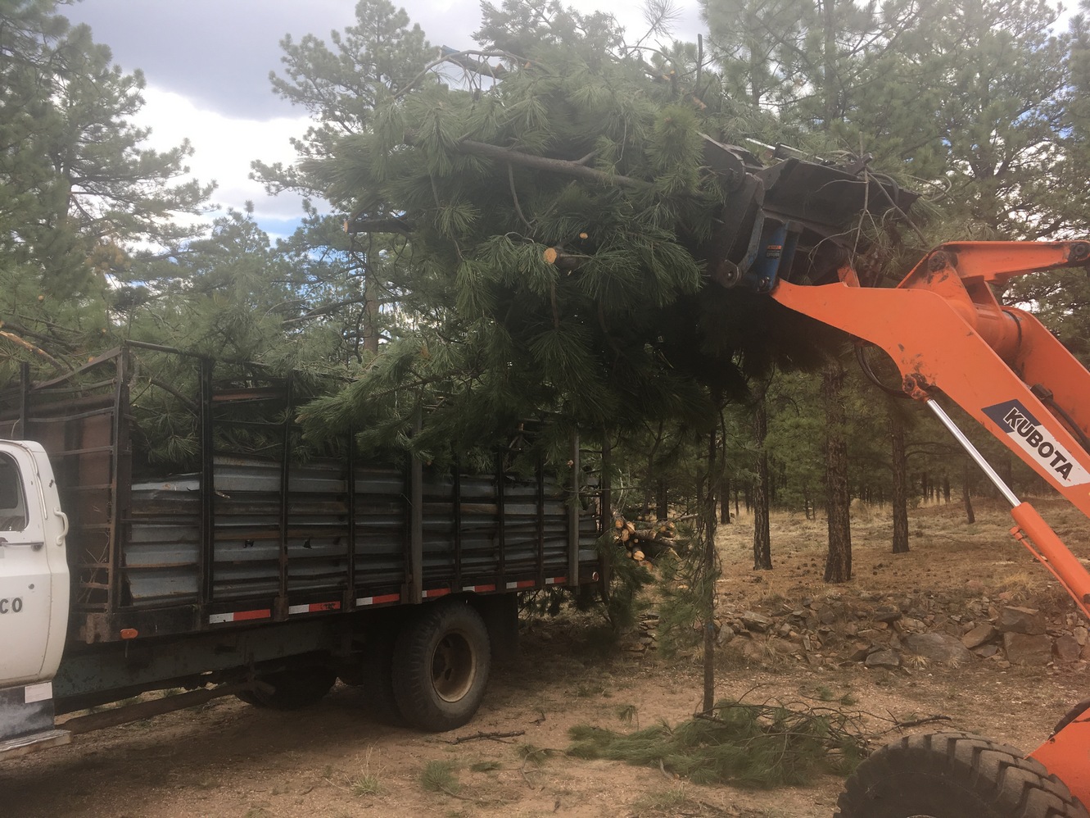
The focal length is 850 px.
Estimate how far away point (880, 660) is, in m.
8.586
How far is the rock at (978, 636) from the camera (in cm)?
871.1
